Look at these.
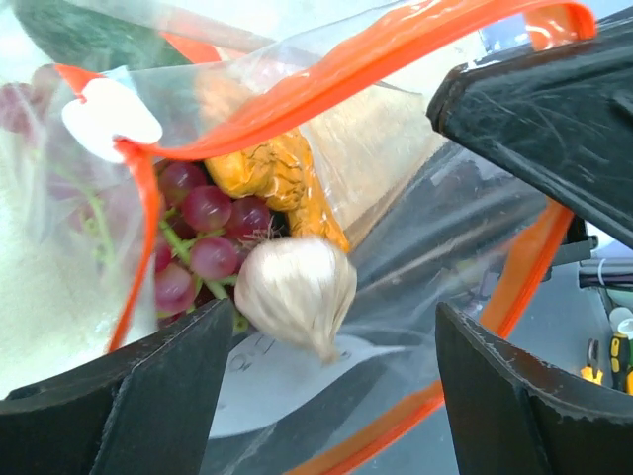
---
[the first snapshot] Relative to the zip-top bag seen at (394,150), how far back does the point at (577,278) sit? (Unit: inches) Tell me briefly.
8.1 in more distance.
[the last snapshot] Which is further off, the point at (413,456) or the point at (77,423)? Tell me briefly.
The point at (413,456).
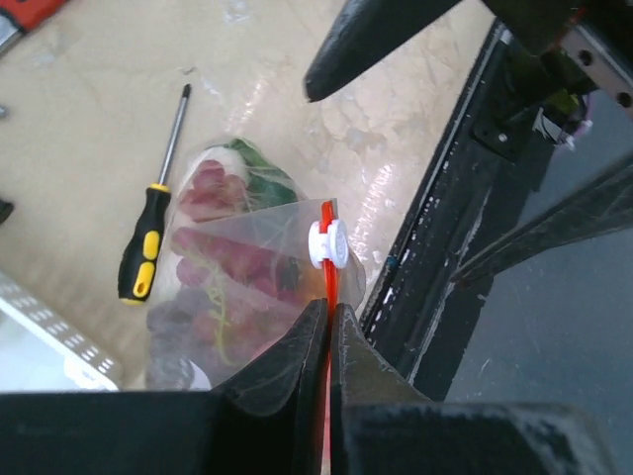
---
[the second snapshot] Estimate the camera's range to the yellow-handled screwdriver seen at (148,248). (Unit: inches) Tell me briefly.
Looks like 14.4 in.
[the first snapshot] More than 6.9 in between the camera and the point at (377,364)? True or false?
True.
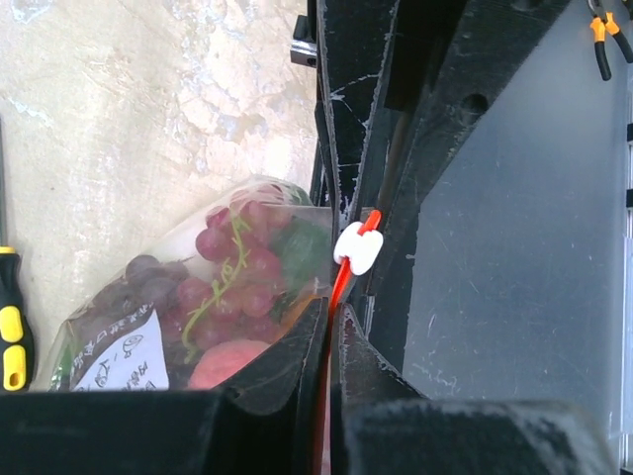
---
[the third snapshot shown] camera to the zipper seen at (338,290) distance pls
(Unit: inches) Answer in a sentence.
That's 5.5 in.
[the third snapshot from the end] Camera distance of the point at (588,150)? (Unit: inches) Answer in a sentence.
That's 3.5 in.
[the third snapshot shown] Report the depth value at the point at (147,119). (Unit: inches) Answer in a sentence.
That's 14.5 in.
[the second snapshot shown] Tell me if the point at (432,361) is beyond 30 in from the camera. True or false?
False.
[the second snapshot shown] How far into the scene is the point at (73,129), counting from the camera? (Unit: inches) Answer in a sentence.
The camera is 15.0 in from the point at (73,129).
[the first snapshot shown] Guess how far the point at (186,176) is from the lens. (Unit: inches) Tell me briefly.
Estimated at 6.6 in.
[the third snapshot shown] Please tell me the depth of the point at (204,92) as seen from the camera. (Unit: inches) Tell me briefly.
About 15.3 in from the camera.
